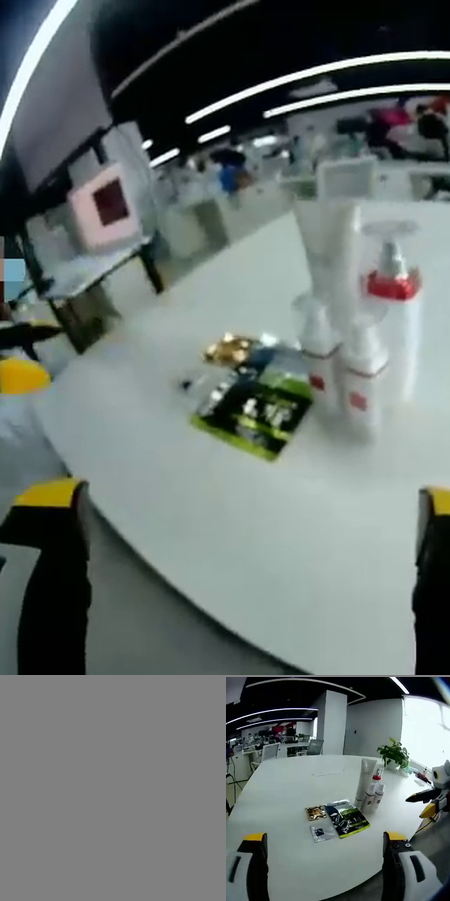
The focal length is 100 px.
Compare the depth of the potted plant at (x=395, y=754) and the green-black pouch at (x=348, y=818). Which is farther?
The potted plant.
Find which of the tall white tube at (x=364, y=779) and the spot at pixel (x=297, y=772) lies farther from the camera.
The spot at pixel (x=297, y=772).
How far does the camera sit from the round white table at (x=282, y=798)? Round it.
14 in.
Can you tell how far the gold packet at (x=315, y=812) is from the camera? Round it.
13 in.
camera to the spot at pixel (x=257, y=724) distance pls
Round it.
115 in.
Which is more close to camera, the spot at pixel (x=310, y=744) or the spot at pixel (x=287, y=847)?
The spot at pixel (x=287, y=847).
